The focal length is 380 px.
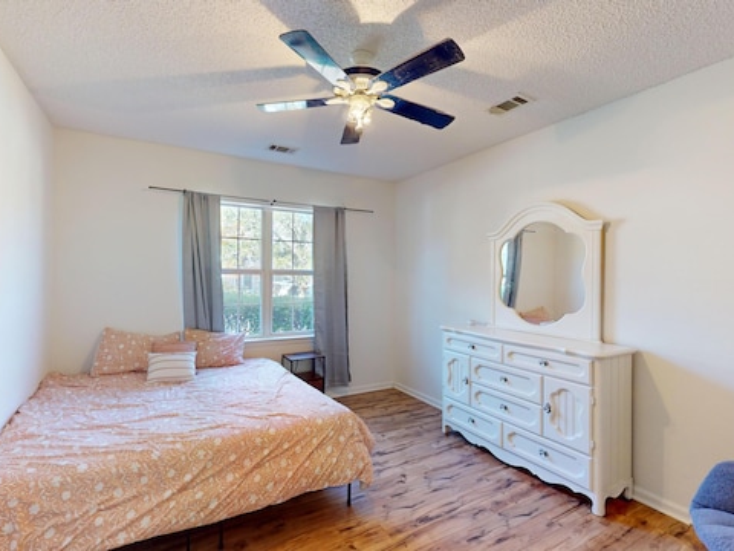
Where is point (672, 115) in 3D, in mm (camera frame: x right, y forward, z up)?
(1806, 2365, 953)

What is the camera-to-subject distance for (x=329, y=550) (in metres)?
1.90

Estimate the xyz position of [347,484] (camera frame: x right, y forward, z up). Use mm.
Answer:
(-125, 2242, -1251)

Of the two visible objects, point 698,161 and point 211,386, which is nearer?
point 698,161

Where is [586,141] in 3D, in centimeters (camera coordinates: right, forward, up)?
(155, 279, 96)

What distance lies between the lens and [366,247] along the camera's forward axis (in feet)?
14.7

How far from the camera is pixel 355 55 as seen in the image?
1969 mm

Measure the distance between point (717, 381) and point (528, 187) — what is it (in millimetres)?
1755

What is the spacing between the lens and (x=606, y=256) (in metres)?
2.69

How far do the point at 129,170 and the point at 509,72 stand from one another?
313 centimetres

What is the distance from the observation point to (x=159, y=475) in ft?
5.58

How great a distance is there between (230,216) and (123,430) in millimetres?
2376

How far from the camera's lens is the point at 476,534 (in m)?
2.07

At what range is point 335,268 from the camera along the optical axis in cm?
417

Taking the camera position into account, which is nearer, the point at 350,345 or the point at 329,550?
the point at 329,550

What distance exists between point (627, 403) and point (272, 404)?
2250mm

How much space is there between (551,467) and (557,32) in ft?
8.26

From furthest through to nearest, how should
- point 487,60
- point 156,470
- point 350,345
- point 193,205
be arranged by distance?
point 350,345 → point 193,205 → point 487,60 → point 156,470

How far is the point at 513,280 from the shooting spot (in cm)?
331

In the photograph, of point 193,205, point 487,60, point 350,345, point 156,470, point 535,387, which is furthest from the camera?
point 350,345

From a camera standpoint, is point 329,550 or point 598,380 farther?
point 598,380

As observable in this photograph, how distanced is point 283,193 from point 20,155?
2.16m

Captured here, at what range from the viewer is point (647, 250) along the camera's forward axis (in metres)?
2.48
